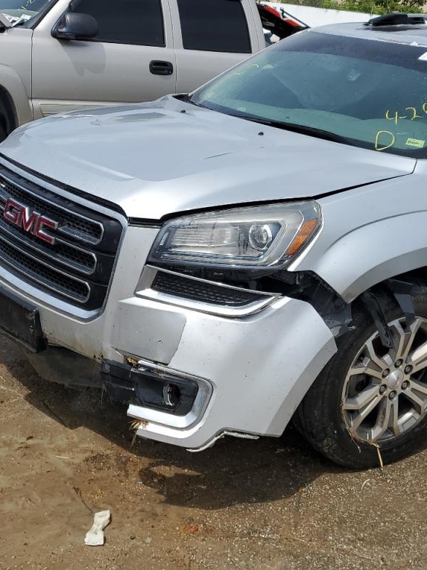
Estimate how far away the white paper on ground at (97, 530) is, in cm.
277.0
